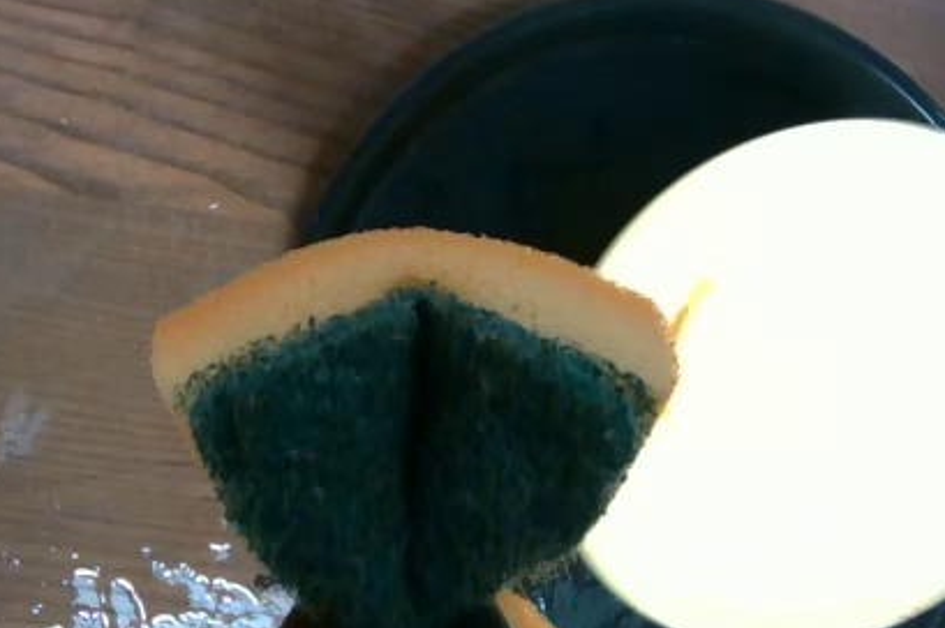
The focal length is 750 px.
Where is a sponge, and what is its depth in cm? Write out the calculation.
Pixel: (417, 382)
Edge pixels: (252, 544), (662, 320)
Apparent size = sqrt((662 - 252)**2 + (544 - 320)**2) = 467 px
Real size ~ 4.2 cm
Distance = focal length * real size / apparent size = 750 * 4.2 / 467 = 6.7 cm
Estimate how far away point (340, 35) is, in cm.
30.5
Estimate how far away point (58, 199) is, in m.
0.279
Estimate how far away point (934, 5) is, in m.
0.367
